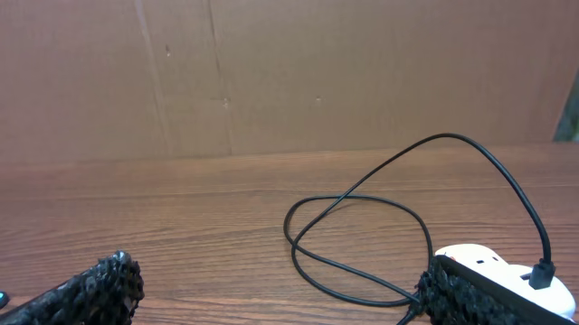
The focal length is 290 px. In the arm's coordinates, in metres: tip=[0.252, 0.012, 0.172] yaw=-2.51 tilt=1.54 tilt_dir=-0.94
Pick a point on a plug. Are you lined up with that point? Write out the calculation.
Plug: at (544, 269)
Where the gripper would land, going straight down: below the image
Error right in the image ≈ 0.183 m
Error up in the image ≈ 0.089 m
Image right, in the arm's axes = (cos(yaw), sin(yaw)) = (cos(-2.51), sin(-2.51)) = (-0.807, -0.590)
Image up, in the arm's axes = (-sin(yaw), cos(yaw)) = (0.590, -0.807)
Move = error right × image right + error up × image up = 0.183 × (-0.807, -0.590) + 0.089 × (0.590, -0.807) = (-0.095, -0.180) m
New position = tip + move = (0.252, 0.012) + (-0.095, -0.180) = (0.157, -0.168) m
Length of the move = √((-0.095)² + (-0.180)²) = 0.204 m
Lined up (within 0.02 m)? 0.204 ≥ 0.02, so no
